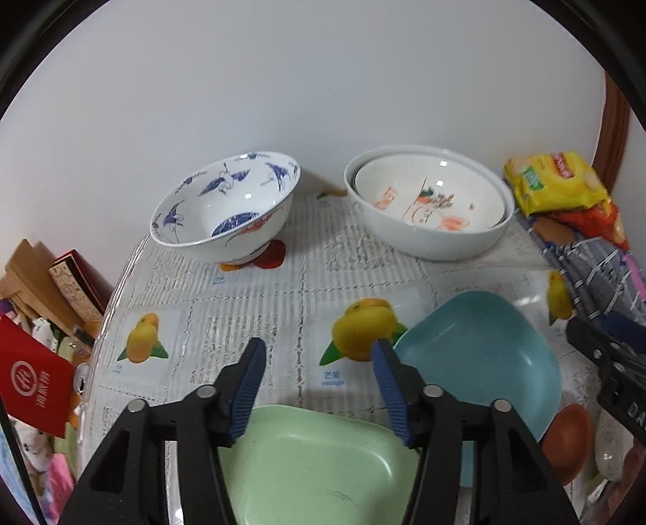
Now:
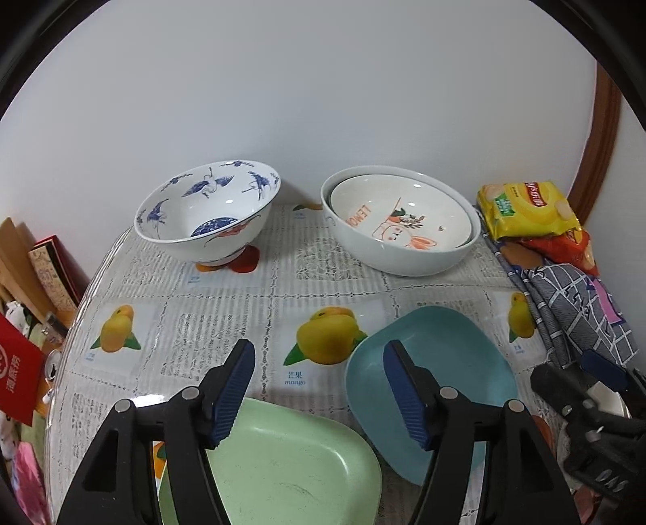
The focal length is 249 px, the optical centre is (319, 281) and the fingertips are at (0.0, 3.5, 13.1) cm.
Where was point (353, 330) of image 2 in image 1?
[390, 322]
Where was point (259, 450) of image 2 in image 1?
[295, 457]
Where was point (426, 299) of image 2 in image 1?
[464, 284]
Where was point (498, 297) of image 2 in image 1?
[536, 276]
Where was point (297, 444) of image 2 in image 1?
[334, 449]
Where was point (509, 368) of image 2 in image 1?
[550, 352]
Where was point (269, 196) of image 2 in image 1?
[289, 186]
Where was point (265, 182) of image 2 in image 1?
[284, 172]
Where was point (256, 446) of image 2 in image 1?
[291, 453]
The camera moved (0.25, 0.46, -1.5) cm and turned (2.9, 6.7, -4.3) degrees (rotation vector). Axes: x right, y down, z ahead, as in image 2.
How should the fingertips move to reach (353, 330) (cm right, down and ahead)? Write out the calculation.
Same point in image 1: (390, 322)
Lens distortion: small
With the camera's turn undone = (390, 322) rotated by (-2.9, -6.7, 4.3) degrees = (356, 338)
Disparity in y = 338 - 330 = 8 px, too small to triangulate
Depth ≈ 21.9 cm
Right of the camera = (x - centre x) · depth / focal length = (353 - 319) · 21.9 / 249 = 3.0 cm
Down from the camera = (y - centre y) · depth / focal length = (330 - 281) · 21.9 / 249 = 4.3 cm
Offset = (right, down, depth) - fingertips = (3.0, 4.3, 21.9) - (0.0, 3.5, 13.1) = (3.0, 0.8, 8.8) cm
Would closing now pinch that exact spot? no
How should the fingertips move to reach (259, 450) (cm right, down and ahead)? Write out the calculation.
Same point in image 1: (295, 457)
Lens distortion: noticeable, but triangulation still works here
With the camera's turn undone = (295, 457) rotated by (-2.9, -6.7, 4.3) degrees = (249, 477)
Disparity in y = 477 - 450 = 27 px
Pixels from centre = 477 - 281 = 196 px
Depth = (focal length · move down - pixels from centre · move ahead) / disparity = (249 · 0.46 - 196 · (-1.5)) / 27 = (114.54 - (-294)) / 27 = 408.54 / 27 = 15.1 cm
Right of the camera ≈ -4.5 cm
Down from the camera ≈ 12.7 cm
Offset = (right, down, depth) - fingertips = (-4.5, 12.7, 15.1) - (0.0, 3.5, 13.1) = (-4.5, 9.2, 2.0) cm
Would closing now pinch that exact spot? no
